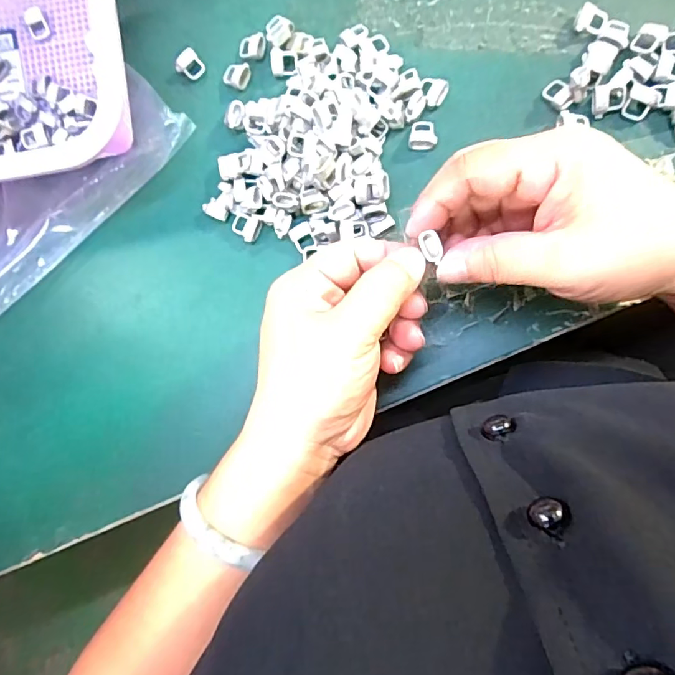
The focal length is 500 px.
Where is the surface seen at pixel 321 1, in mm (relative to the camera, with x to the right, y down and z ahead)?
(-10, -213, 315)

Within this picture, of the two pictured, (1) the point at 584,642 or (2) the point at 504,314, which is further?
(2) the point at 504,314

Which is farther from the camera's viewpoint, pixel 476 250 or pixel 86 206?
pixel 86 206

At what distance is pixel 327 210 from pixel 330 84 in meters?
0.075

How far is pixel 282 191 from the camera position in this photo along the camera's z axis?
0.293 meters

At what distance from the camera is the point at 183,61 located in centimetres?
32.2

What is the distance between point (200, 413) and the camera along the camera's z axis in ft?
1.009

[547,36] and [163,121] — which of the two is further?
[163,121]

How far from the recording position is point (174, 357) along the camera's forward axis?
1.026 feet

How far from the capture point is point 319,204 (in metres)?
0.290

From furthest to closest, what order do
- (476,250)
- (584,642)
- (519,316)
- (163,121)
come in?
(163,121) → (519,316) → (476,250) → (584,642)

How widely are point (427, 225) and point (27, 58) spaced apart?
30.1cm

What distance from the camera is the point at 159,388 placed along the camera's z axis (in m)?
0.312

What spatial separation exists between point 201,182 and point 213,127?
37 mm

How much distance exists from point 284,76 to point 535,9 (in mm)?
152

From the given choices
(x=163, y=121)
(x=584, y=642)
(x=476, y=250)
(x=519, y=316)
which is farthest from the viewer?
(x=163, y=121)

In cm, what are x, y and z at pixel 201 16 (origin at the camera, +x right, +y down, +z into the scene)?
(-9.1, -21.5, 33.3)

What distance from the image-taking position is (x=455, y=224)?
9.64 inches

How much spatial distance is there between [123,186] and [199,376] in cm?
13.6

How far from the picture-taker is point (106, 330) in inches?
12.70

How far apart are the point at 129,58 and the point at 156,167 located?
78mm

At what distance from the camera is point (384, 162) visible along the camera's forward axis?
0.296 m

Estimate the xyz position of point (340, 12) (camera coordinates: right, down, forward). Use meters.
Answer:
(0.002, -0.204, 0.312)
